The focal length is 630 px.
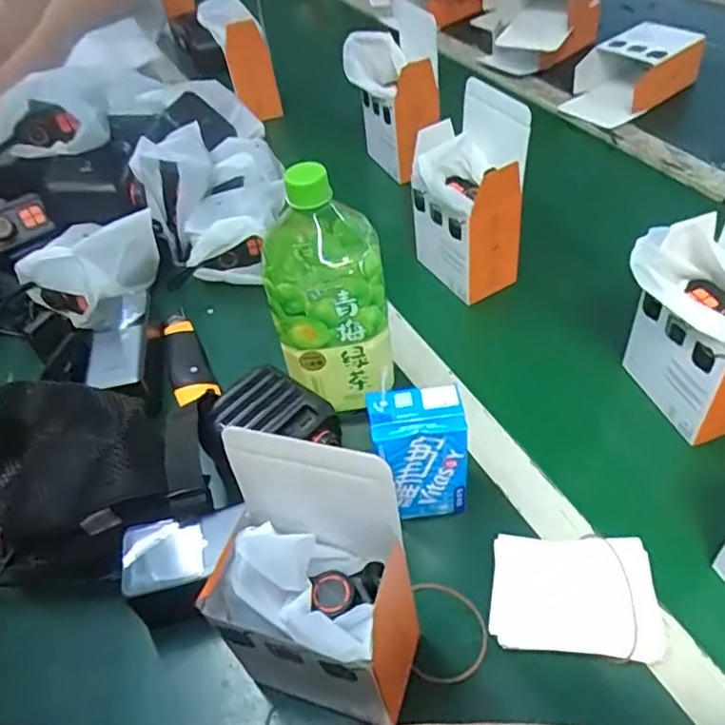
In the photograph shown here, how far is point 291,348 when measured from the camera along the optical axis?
506 mm

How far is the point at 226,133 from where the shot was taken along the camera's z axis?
31.83 inches

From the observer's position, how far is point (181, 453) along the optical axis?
465 mm

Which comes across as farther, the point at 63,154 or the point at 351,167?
the point at 351,167

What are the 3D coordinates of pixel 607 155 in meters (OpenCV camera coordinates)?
(0.312, -0.264, 0.807)

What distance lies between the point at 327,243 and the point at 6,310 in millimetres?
373

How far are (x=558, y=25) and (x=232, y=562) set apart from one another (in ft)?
3.029

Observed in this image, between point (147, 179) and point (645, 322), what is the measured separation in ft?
1.679

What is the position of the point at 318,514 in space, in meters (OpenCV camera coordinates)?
(-0.024, 0.083, 0.347)

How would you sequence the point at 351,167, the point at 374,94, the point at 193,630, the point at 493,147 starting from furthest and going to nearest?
1. the point at 351,167
2. the point at 374,94
3. the point at 493,147
4. the point at 193,630

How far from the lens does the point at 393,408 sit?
43.1cm

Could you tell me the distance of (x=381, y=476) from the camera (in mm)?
311

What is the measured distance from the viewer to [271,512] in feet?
1.167

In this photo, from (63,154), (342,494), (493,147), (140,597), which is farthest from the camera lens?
(63,154)

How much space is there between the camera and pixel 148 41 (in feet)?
3.057

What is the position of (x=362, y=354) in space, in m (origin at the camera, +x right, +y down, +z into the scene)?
(0.000, -0.007, 0.510)

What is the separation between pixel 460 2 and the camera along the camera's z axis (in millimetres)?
1005

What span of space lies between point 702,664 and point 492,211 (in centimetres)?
37.8

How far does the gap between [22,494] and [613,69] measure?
851 millimetres

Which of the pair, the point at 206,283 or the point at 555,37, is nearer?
the point at 206,283

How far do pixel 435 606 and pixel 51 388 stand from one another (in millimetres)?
348

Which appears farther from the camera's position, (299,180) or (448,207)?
(448,207)

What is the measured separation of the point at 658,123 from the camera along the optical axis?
32.11 inches
